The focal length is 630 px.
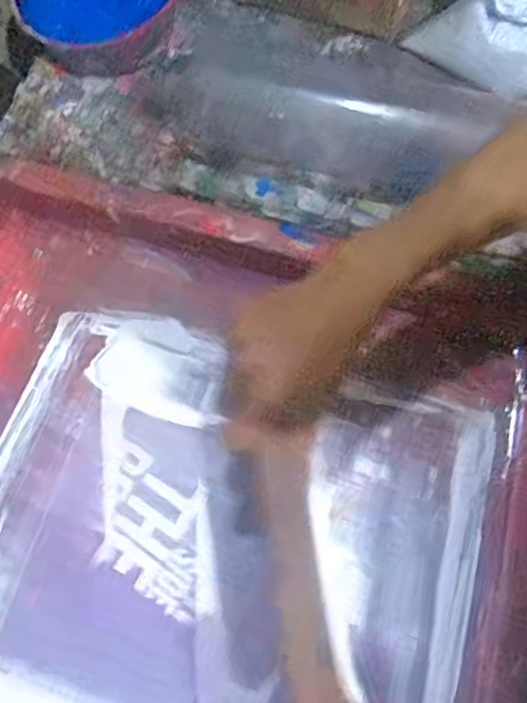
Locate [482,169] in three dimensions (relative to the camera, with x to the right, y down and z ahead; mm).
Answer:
(146, -121, 399)

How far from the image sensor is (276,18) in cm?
64.3

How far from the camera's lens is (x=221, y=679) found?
46.9cm

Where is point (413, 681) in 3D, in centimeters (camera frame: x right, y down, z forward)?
(10.2, 22.0, 45.7)

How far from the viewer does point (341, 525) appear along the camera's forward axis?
49.4 centimetres

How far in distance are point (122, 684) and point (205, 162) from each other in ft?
1.434

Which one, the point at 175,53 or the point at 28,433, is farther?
the point at 175,53

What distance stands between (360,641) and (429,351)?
0.216 metres

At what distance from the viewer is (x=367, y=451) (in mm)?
506

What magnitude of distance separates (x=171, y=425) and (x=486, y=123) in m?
0.376

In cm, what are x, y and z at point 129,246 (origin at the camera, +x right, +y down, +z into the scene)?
(-12.2, -9.7, 56.9)

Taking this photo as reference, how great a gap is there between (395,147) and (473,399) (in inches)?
9.03

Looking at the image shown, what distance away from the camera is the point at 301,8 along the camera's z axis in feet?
2.077

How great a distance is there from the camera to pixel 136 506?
515 mm

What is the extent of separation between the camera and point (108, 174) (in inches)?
24.35

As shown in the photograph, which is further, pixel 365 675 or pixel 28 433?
pixel 28 433

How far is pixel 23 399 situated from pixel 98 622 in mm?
187

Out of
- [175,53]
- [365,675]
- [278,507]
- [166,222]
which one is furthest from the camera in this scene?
[175,53]

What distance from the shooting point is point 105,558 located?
1.655ft

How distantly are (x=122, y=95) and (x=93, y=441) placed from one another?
36.4cm

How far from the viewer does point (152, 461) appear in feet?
1.717

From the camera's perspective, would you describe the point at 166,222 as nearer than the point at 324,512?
No

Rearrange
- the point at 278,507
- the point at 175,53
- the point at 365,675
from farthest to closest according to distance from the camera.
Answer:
the point at 175,53, the point at 278,507, the point at 365,675
